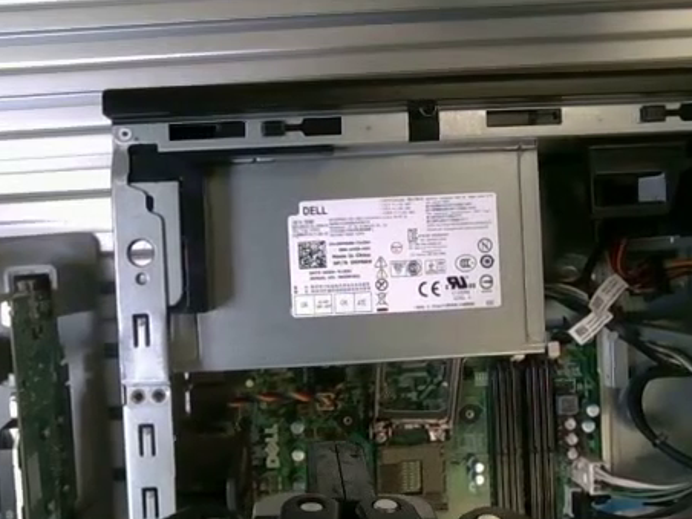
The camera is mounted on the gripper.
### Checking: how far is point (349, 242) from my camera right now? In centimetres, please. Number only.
22.4

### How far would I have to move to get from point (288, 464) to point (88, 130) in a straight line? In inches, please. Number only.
9.4

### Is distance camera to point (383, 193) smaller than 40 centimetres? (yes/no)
Yes

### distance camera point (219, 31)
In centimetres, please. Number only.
37.2

